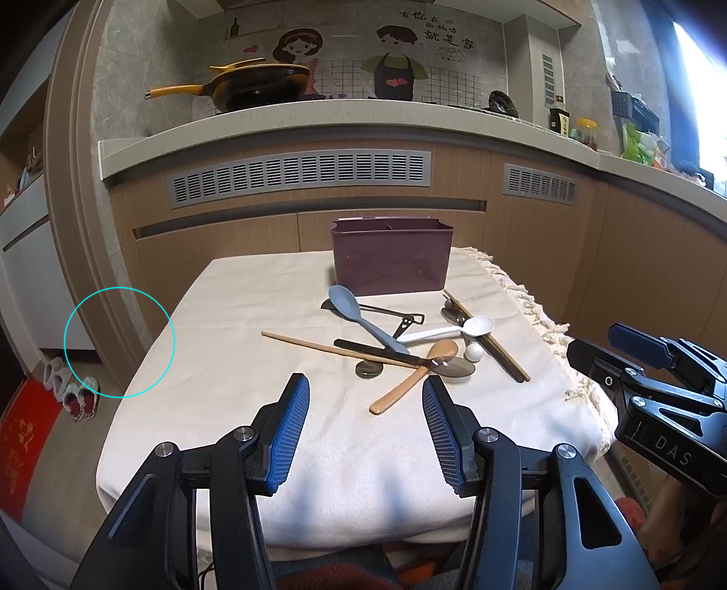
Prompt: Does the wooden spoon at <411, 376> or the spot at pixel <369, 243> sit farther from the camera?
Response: The spot at pixel <369, 243>, by depth.

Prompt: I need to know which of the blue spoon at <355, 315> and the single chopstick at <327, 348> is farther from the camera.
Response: The farther one is the blue spoon.

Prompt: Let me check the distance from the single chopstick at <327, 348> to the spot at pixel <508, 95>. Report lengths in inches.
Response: I get 53.6 inches.

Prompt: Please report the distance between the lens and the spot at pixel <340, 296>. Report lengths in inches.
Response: It's about 15.5 inches away.

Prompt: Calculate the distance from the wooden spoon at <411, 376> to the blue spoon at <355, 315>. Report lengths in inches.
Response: approx 5.1 inches

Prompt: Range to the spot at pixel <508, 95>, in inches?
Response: Depth: 34.8 inches.

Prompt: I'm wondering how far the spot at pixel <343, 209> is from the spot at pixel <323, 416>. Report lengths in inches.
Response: About 17.9 inches, straight-line.

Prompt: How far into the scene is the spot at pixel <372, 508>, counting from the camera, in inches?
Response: About 6.7 inches from the camera.

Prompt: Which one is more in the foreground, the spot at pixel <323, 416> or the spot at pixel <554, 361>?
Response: The spot at pixel <323, 416>, by the look of it.

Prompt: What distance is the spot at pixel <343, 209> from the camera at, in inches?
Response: Depth: 22.8 inches.

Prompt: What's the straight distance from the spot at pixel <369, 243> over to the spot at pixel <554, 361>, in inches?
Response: That's roughly 11.9 inches.

